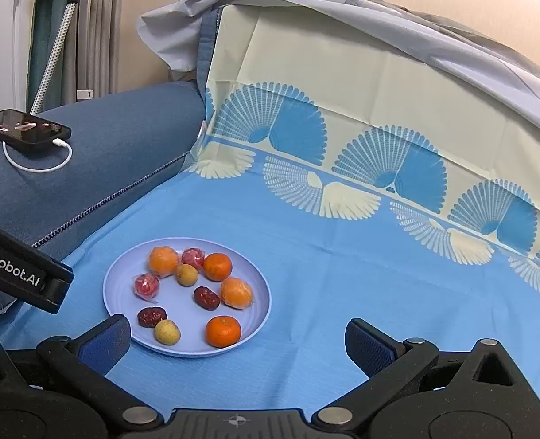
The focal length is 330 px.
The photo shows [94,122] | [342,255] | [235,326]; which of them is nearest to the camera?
[235,326]

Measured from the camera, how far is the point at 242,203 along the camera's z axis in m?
0.625

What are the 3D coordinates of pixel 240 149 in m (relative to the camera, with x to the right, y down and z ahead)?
(-0.067, -0.164, 0.759)

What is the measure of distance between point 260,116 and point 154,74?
51.2cm

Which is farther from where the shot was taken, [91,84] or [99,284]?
[91,84]

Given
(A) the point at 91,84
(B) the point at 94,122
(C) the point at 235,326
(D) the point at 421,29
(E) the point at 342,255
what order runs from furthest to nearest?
(A) the point at 91,84, (D) the point at 421,29, (E) the point at 342,255, (B) the point at 94,122, (C) the point at 235,326

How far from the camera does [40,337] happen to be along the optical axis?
0.277 metres

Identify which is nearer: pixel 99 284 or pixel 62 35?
pixel 99 284

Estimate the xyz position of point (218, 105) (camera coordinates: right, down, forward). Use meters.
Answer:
(-0.118, -0.272, 0.749)

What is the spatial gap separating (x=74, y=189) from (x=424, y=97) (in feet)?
2.313

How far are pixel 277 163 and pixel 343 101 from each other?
8.19 inches

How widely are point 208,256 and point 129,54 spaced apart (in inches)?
36.61

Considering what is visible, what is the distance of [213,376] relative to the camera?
0.300 meters

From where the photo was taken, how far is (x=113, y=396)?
0.057 metres

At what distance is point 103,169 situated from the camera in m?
0.446

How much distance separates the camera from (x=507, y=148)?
62.9 cm

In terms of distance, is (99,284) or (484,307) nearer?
(99,284)

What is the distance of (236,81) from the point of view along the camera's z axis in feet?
2.368

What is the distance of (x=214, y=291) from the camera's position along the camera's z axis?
40.5 centimetres

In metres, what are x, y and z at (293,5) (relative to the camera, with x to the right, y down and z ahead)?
(0.067, -0.498, 0.658)

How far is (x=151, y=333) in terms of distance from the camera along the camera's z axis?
1.060ft

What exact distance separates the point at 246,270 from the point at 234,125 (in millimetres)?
429

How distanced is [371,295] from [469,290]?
0.713 ft
